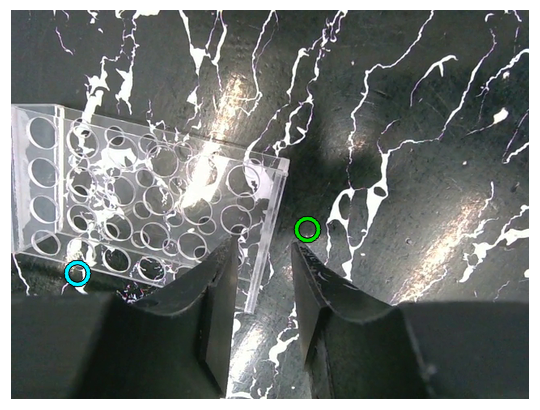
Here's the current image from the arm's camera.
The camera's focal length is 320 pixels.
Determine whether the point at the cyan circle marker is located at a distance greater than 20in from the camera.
No.
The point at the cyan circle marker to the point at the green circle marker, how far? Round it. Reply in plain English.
As the crow flies, the point at the cyan circle marker to the point at the green circle marker is 6in.
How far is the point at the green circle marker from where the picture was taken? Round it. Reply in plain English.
Along the camera's viewing axis, the point at the green circle marker is 7in out.
